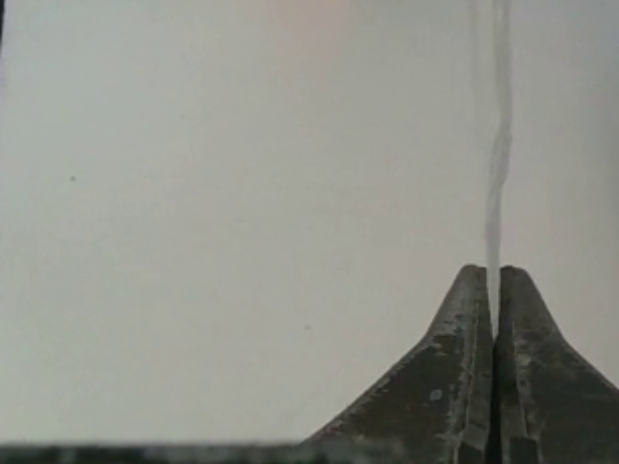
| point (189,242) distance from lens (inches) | 15.1 |
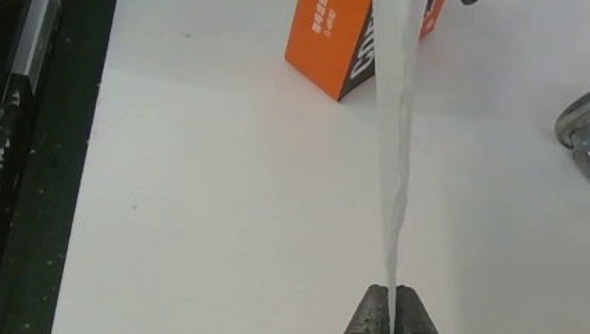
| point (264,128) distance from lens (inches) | 16.9 |
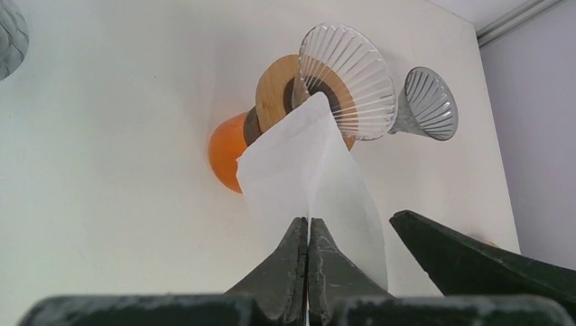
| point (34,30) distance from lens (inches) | 14.9 |
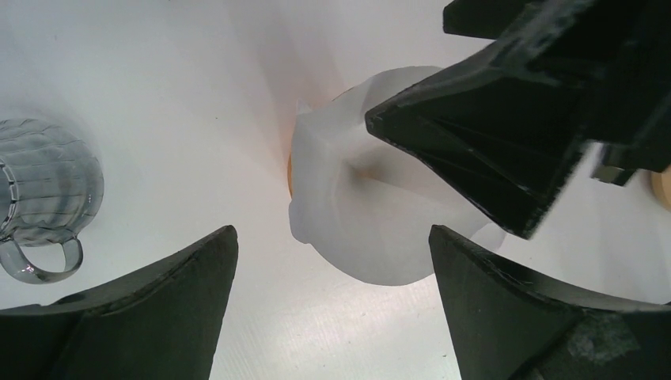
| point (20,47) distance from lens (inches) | 11.8 |
